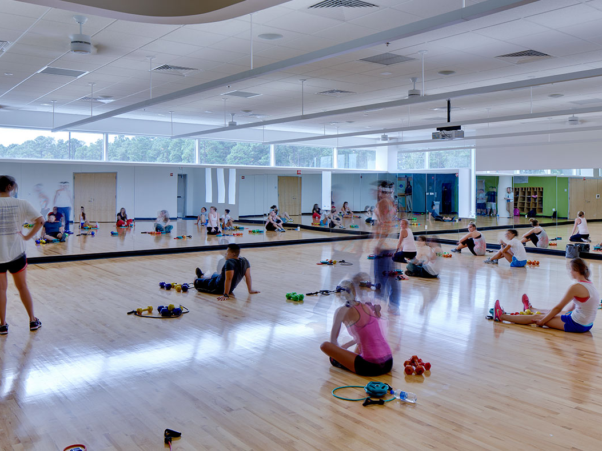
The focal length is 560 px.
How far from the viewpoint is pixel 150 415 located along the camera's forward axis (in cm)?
381

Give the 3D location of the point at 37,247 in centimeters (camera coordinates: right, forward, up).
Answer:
(-602, 1310, -50)

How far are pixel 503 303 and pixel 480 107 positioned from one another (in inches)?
282

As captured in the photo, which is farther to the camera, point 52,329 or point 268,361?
point 52,329

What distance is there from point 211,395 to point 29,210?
10.1ft

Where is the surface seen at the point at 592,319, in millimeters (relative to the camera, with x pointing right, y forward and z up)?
(3098, 5769, -1006)

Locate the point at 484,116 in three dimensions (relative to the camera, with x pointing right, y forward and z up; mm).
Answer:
(4957, 14812, 2957)

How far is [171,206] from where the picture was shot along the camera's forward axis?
16363 mm

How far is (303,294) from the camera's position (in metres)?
7.90

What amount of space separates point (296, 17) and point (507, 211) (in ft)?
37.5

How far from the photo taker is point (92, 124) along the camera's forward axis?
52.6ft

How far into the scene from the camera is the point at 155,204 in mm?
15800

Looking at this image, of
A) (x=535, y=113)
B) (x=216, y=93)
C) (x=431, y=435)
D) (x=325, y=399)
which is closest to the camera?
(x=431, y=435)

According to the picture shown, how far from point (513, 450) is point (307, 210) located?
16601 millimetres

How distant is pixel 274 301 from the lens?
7.58 m

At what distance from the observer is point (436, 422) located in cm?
362

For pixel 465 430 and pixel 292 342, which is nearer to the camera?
pixel 465 430

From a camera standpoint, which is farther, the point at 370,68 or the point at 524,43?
the point at 370,68

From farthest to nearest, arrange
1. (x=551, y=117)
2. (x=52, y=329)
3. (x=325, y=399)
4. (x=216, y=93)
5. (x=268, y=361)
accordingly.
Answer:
(x=551, y=117)
(x=216, y=93)
(x=52, y=329)
(x=268, y=361)
(x=325, y=399)

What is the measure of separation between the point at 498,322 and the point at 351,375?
256cm

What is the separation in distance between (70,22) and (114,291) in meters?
3.70

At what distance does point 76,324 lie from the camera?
20.7 feet

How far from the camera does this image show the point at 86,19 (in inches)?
269
